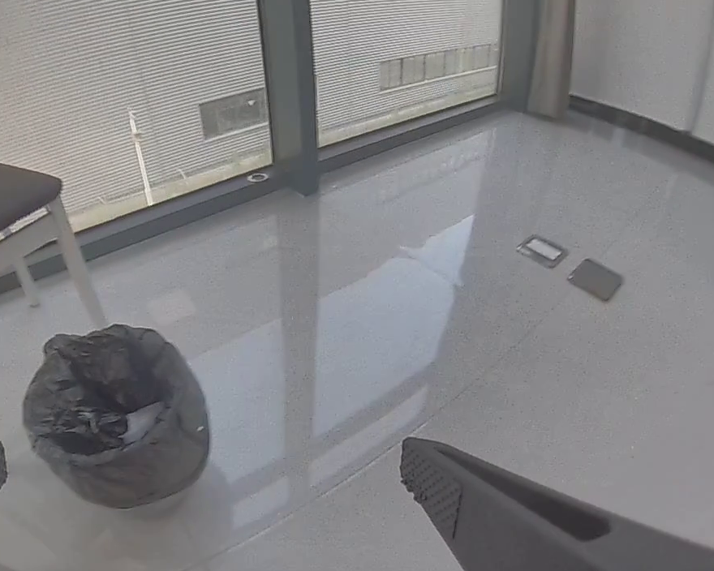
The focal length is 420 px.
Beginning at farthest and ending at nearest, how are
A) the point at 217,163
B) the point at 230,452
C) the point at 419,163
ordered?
the point at 419,163 > the point at 217,163 > the point at 230,452

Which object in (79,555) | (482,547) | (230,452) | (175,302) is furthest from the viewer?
(175,302)

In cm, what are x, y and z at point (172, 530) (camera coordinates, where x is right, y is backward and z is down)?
(-25.7, -56.7, 39.4)

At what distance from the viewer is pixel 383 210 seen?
1.327 m

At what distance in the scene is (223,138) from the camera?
1.248 metres

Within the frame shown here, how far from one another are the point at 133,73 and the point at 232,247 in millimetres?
574

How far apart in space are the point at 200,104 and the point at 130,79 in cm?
23.7

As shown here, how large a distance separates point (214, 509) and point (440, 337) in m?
0.565

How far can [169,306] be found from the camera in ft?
3.051

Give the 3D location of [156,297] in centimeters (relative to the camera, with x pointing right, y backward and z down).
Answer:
(-48.6, -95.3, 3.6)

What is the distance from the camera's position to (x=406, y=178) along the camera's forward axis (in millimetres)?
1510

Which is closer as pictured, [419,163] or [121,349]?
[121,349]

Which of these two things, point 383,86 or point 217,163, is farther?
point 383,86

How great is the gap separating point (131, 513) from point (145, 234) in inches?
31.93

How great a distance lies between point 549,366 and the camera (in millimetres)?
893

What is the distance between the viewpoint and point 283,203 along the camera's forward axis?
133.7cm

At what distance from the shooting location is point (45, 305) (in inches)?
34.49

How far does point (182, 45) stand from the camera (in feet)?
3.275

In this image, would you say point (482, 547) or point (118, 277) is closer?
point (482, 547)

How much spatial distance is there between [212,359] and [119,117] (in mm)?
737

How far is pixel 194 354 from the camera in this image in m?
0.838

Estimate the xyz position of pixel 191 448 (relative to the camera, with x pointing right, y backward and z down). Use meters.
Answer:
(-0.195, -0.484, 0.211)

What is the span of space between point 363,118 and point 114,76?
0.998 meters
